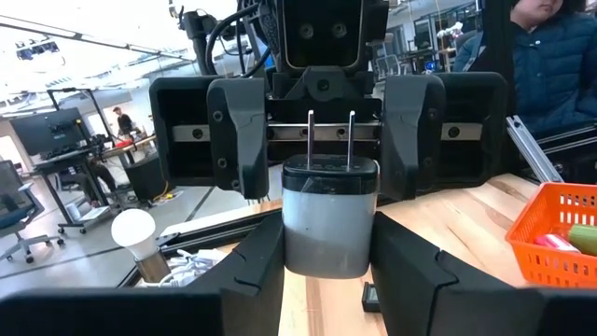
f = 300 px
- 3D distance between the surface at 101,207 and the surface at 429,16: 4408 millimetres
- estimated depth of the surface at 101,207: 3647 millimetres
- camera depth of the surface at 499,284: 60 millimetres
- the surface at 429,16 observed depth: 3281 millimetres
